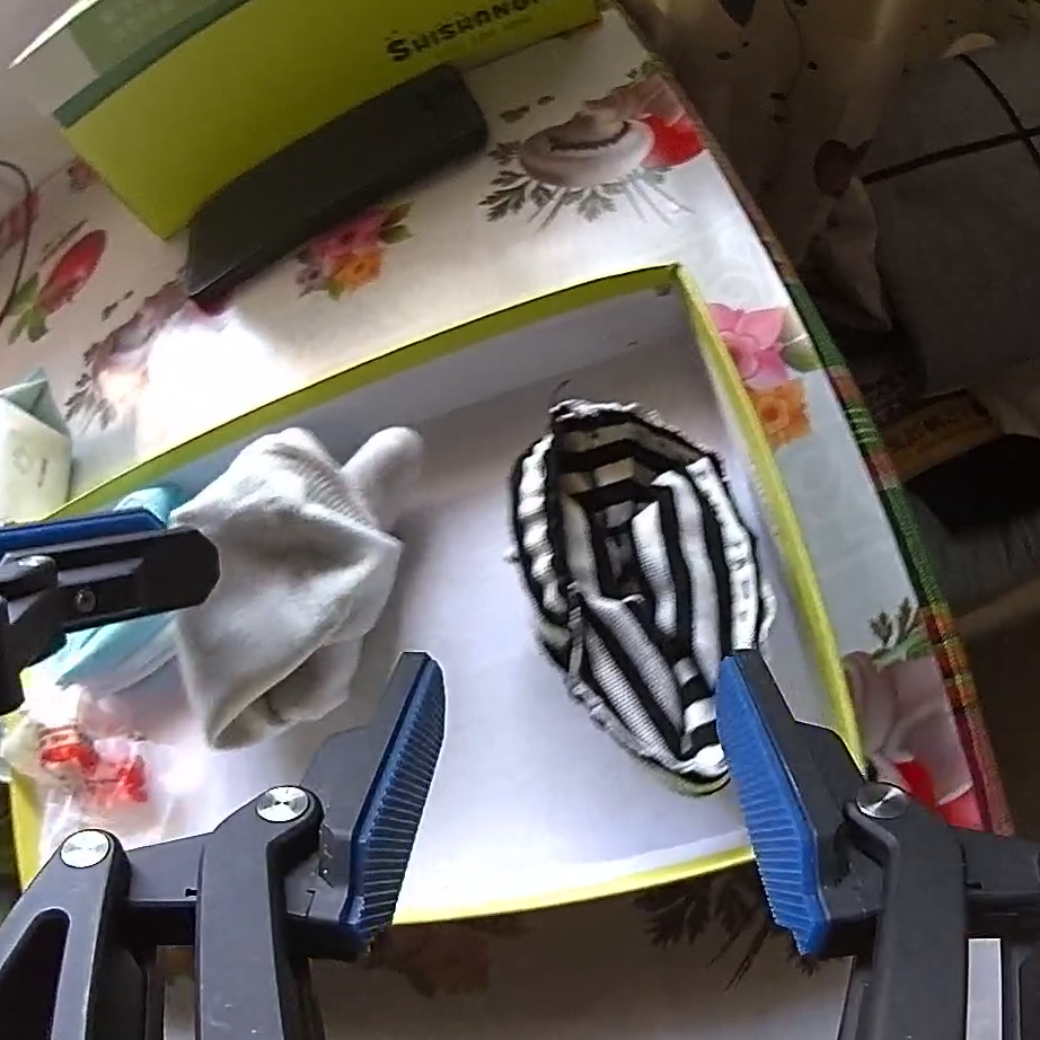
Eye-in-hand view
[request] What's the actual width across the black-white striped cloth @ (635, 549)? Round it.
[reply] 5 centimetres
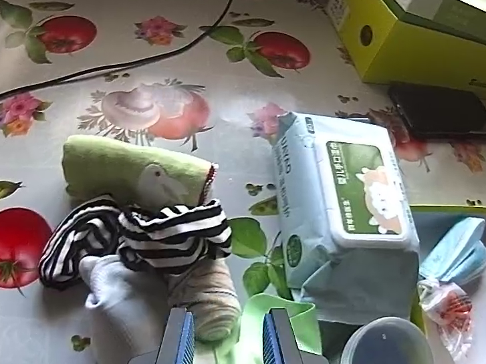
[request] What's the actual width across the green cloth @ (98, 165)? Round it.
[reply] 4 centimetres
